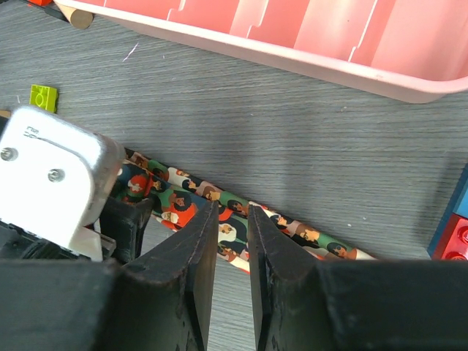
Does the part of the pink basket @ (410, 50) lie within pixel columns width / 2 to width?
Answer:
yes
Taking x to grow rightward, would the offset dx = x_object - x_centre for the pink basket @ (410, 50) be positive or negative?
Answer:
positive
